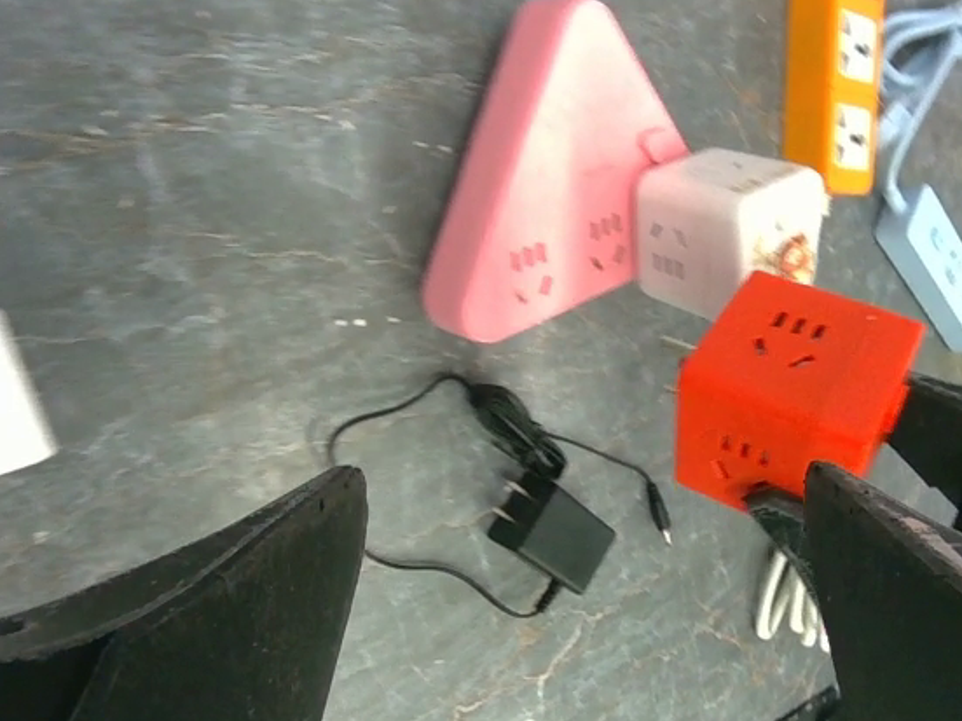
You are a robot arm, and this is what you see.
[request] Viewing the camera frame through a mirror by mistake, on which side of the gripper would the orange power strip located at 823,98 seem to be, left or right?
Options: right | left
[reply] left
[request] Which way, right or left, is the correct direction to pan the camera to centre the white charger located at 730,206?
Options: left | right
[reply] right
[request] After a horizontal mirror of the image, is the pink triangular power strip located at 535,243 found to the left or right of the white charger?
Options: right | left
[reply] right
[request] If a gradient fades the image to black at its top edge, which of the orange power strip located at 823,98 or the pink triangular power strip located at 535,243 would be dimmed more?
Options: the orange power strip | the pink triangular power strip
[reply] the orange power strip
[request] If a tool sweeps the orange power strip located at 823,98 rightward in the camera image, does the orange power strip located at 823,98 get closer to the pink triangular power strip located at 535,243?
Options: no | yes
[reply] no
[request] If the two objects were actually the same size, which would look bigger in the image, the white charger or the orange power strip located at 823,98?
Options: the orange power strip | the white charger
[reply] the white charger
